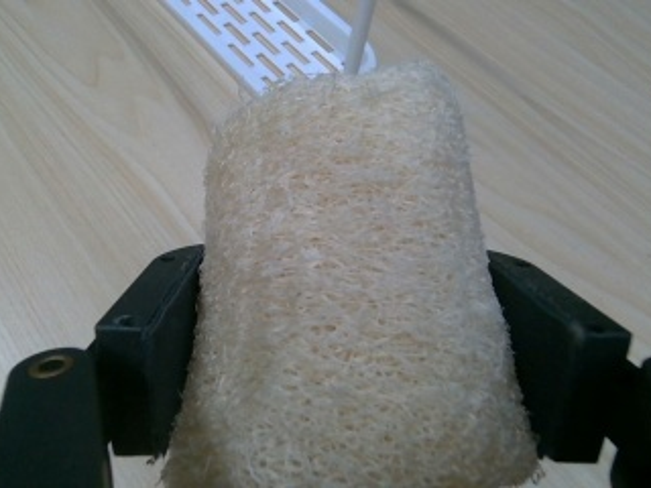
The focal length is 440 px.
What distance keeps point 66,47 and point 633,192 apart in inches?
12.51

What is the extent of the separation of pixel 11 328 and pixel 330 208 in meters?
0.157

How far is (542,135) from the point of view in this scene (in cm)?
25.5

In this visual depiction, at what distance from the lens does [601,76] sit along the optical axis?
28.4 centimetres

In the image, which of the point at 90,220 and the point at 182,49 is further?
the point at 182,49

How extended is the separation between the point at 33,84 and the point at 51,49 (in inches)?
1.05

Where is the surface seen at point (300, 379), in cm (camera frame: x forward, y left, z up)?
(6.6, 0.4, -2.0)

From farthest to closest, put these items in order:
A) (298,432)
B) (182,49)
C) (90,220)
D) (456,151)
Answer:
(182,49) > (90,220) > (456,151) > (298,432)

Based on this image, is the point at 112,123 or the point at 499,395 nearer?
the point at 499,395

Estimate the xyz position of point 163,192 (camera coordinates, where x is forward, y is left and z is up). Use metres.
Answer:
(0.203, 0.076, 0.024)

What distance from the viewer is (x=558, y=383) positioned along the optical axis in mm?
71

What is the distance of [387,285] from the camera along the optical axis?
73mm

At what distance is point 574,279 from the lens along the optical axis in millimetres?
215

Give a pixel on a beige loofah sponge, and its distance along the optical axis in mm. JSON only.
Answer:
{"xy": [342, 283], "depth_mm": 73}

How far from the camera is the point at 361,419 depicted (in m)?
0.064

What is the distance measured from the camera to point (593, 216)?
9.20 inches

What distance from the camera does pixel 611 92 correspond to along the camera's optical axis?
0.914ft

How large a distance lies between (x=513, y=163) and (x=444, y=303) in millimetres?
194
